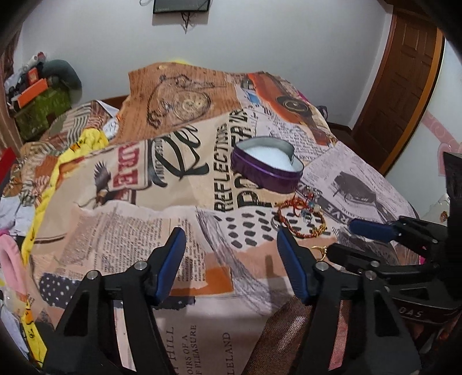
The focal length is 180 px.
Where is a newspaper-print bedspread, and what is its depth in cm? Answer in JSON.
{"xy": [231, 315], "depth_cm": 11.1}
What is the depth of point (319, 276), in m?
0.067
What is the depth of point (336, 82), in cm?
140.8
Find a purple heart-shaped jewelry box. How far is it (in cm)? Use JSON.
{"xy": [276, 180], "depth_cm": 22.0}
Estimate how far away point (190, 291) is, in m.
0.133
